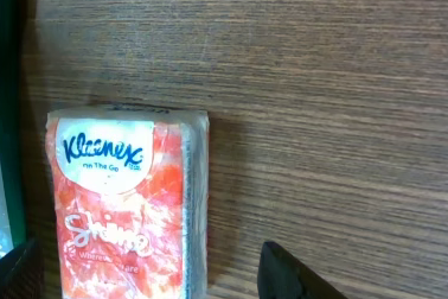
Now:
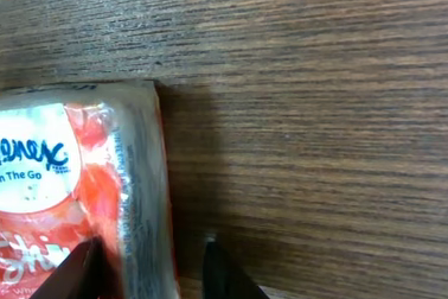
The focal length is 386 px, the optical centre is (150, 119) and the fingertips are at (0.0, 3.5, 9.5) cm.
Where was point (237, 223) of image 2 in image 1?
[246, 209]
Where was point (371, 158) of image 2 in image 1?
[338, 175]
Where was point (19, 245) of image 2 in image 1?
[87, 219]
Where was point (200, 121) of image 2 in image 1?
[232, 138]
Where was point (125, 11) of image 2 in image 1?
[192, 58]
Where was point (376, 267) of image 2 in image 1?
[333, 245]
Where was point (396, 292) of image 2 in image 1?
[342, 261]
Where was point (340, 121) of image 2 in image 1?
[323, 150]
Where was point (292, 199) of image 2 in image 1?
[286, 196]
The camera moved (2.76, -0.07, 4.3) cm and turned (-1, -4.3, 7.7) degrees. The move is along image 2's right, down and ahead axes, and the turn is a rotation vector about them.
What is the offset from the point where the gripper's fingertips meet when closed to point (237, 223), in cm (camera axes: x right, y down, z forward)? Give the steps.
Match in image 1: (246, 209)
Lens distortion: small
With the camera's turn undone = (246, 209) rotated by (1, 4.3, -7.7) degrees = (288, 188)
Parallax in x = 288 - 237 = 51 px
Pixels from centre = 288 - 150 = 138 px
Depth = (focal length * move right - pixels from centre * move ahead) / parallax = (386 * 2.76 - 138 * 4.3) / 51 = (1065.36 - 593.4) / 51 = 471.96 / 51 = 9.3 cm
Right of the camera = (x - centre x) * depth / focal length = (237 - 150) * 9.3 / 386 = 2.1 cm
Down from the camera = (y - centre y) * depth / focal length = (223 - 119) * 9.3 / 386 = 2.5 cm
From the fingertips = (right, down, depth) - fingertips = (2.1, 2.5, 9.3) - (0.0, 3.5, 9.5) = (2.1, -1.0, -0.2) cm
If I closed now, would that point be between the fingertips? maybe
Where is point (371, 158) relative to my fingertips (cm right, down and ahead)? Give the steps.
Match in image 1: (338, 175)
Lens distortion: small
With the camera's turn undone = (338, 175) rotated by (1, 4.3, -7.7) degrees = (381, 142)
Parallax in y = 142 - 158 = -16 px
Pixels from centre = 142 - 119 = 23 px
Depth = (focal length * move down - pixels from centre * move ahead) / parallax = (386 * (-0.07) - 23 * 4.3) / (-16) = (-27.02 - 98.9) / (-16) = -125.92 / (-16) = 7.9 cm
Right of the camera = (x - centre x) * depth / focal length = (371 - 150) * 7.9 / 386 = 4.5 cm
Down from the camera = (y - centre y) * depth / focal length = (158 - 119) * 7.9 / 386 = 0.8 cm
From the fingertips = (right, down, depth) - fingertips = (4.5, 0.8, 7.9) - (0.0, 3.5, 9.5) = (4.5, -2.7, -1.6) cm
If I closed now, would that point be between the fingertips? no
